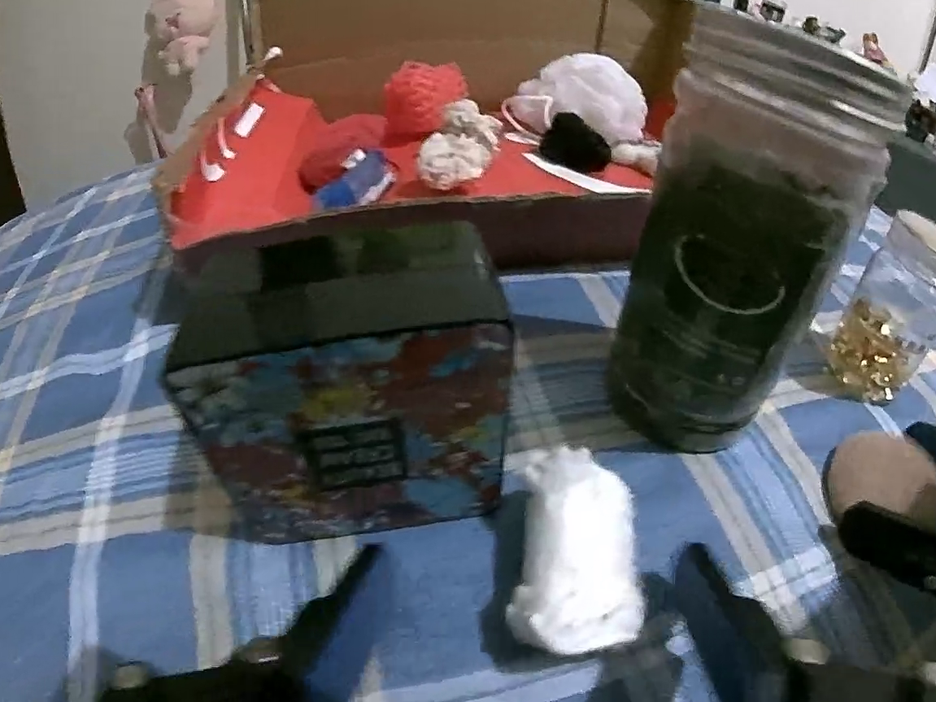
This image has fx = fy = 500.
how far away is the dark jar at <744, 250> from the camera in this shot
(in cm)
10.5
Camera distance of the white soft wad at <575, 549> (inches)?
4.3
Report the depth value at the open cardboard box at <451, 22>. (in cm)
30.0
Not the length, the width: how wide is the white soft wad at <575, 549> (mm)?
27
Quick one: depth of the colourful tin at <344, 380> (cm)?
8.7
